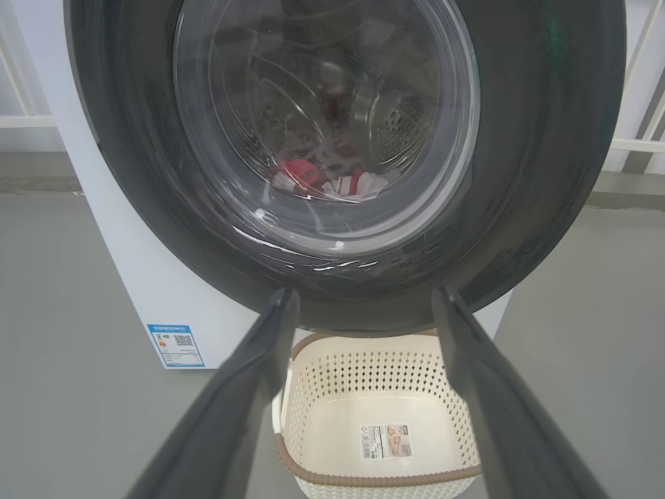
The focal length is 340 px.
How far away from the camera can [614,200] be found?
1.258 m

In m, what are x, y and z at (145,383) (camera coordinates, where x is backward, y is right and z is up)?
(-0.659, -0.352, -0.256)

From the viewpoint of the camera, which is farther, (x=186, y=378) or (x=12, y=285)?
(x=12, y=285)

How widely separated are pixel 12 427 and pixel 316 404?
525 mm

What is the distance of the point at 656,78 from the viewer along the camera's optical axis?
1195mm

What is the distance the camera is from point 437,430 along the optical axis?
0.548 m

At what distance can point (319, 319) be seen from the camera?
42.6 cm

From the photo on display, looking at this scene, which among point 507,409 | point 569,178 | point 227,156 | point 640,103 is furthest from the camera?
point 640,103

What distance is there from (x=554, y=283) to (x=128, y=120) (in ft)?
3.287

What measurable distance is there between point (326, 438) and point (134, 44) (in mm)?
582

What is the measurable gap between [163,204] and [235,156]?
0.109 meters

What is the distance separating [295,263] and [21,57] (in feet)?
4.676

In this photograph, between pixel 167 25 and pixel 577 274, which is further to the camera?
pixel 577 274

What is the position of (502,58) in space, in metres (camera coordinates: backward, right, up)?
(-0.311, 0.161, 0.181)

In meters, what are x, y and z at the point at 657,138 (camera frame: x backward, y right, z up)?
(-1.306, 1.388, 0.481)

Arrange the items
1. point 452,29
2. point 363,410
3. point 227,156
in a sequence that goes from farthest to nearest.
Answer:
1. point 363,410
2. point 227,156
3. point 452,29

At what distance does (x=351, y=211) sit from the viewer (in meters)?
0.467

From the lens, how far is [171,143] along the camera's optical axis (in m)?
0.409

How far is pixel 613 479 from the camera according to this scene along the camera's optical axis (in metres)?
0.459

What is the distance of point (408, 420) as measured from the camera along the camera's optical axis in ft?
1.867

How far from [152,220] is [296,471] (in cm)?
34.3

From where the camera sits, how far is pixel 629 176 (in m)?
1.396

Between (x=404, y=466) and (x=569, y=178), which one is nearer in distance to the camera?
(x=569, y=178)
